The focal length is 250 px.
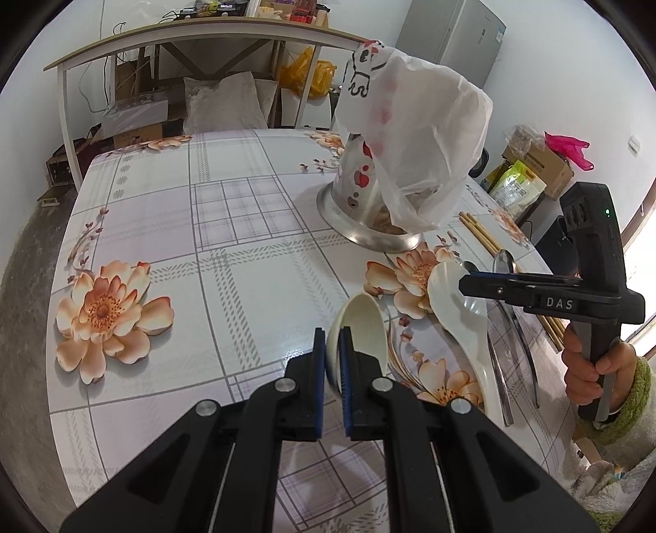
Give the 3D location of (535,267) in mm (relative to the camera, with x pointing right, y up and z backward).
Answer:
(352, 16, -322)

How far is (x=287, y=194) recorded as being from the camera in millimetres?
249

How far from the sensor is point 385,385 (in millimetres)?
77

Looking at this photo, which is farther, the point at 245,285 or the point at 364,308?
the point at 245,285

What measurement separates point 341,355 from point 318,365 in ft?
0.035

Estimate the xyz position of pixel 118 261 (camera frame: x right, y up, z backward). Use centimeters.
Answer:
(-16.7, 1.2, -14.9)

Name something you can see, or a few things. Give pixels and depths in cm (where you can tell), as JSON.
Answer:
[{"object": "floral plaid cloth", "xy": [230, 262], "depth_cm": 17.9}, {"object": "grey fridge", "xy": [463, 37]}, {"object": "white ceramic spoon", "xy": [364, 328], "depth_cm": 13.1}, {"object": "wooden desk", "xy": [172, 37]}]

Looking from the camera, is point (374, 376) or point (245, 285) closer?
point (374, 376)

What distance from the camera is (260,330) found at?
0.500ft

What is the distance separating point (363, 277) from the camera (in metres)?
0.203

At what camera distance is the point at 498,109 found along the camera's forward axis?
1422 millimetres

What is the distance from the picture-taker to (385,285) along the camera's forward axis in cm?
20.3

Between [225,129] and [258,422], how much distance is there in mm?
1373

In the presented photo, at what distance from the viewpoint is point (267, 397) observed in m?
0.072

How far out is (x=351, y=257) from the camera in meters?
0.214

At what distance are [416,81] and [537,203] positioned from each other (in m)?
1.922

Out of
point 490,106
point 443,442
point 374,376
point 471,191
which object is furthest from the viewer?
point 471,191

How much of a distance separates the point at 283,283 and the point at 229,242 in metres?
0.058
